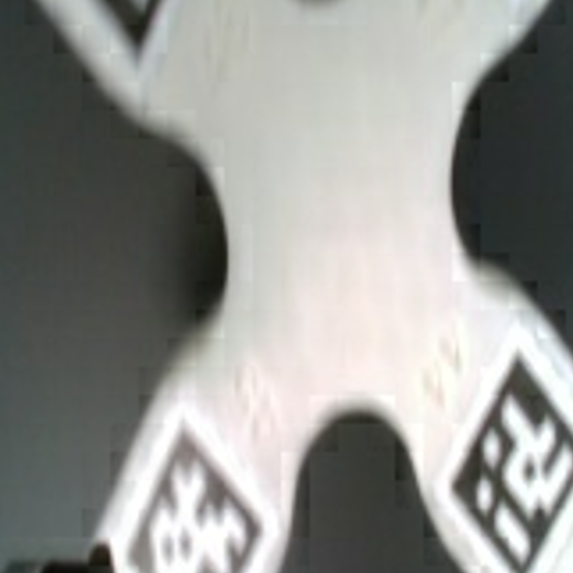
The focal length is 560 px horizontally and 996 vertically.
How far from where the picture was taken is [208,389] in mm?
118

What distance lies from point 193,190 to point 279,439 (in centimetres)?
4.6

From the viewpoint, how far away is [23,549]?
161 mm

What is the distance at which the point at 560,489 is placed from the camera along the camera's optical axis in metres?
0.11

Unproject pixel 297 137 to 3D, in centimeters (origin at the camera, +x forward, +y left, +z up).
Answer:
(11.0, -0.2, 1.7)

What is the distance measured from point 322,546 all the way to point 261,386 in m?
0.05

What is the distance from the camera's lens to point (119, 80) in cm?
11.6

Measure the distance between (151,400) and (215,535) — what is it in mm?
41

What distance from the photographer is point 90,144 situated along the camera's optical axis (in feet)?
0.47

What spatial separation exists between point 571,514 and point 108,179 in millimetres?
115

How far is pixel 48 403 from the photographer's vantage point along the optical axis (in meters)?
0.15

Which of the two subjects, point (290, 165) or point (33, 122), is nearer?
point (290, 165)

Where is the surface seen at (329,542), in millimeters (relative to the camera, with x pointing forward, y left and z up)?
(159, -12, -41)

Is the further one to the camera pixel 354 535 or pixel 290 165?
pixel 354 535

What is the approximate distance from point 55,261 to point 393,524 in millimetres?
99

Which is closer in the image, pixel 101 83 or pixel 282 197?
pixel 282 197

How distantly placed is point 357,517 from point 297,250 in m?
0.06

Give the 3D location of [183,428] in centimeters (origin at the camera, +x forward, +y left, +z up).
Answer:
(11.8, 2.1, -1.7)

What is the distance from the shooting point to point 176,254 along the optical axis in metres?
0.15

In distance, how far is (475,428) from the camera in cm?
11.4

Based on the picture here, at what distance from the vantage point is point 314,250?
0.11m
